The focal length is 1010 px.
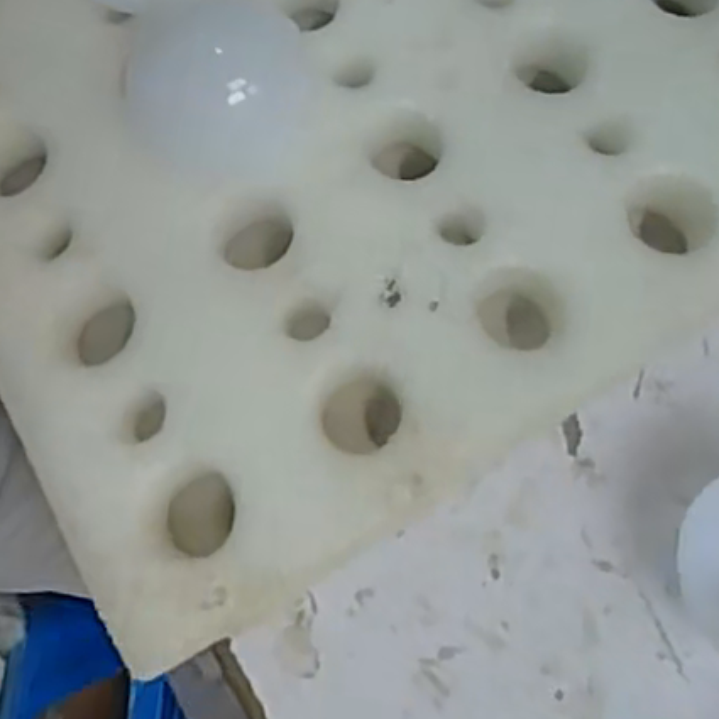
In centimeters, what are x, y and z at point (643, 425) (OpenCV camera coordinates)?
(10.8, 2.2, 40.0)

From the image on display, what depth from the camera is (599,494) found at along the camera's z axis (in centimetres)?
39.5

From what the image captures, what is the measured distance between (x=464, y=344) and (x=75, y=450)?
0.127 metres

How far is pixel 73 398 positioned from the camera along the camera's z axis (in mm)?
329

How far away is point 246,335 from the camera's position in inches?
13.14

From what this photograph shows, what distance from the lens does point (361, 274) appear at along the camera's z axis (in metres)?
0.333

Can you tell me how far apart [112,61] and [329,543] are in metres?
0.184

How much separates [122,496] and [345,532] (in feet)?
0.228

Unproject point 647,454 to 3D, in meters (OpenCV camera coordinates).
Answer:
(0.108, 0.032, 0.398)

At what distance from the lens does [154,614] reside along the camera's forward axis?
1.031ft

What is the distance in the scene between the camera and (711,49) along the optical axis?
35.5 centimetres

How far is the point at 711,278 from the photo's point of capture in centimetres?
33.9

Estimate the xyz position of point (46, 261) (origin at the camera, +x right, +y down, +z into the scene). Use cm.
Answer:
(-10.7, -3.5, 34.2)

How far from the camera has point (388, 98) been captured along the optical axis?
0.347 meters

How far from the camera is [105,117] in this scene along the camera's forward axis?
34.8cm

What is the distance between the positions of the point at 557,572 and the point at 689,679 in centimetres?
5.5

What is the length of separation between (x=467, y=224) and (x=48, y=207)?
0.144 metres
